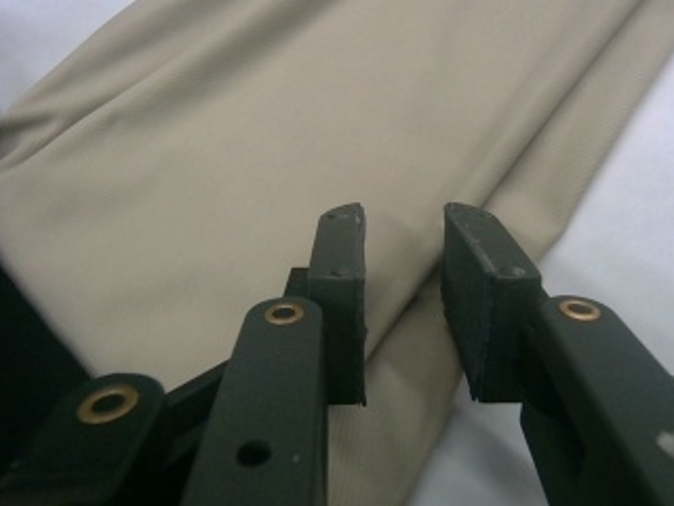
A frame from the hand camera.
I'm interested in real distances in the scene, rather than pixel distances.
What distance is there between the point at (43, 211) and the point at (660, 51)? 0.199 metres
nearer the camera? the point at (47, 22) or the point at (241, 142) the point at (241, 142)
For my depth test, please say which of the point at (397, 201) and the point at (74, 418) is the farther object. the point at (397, 201)
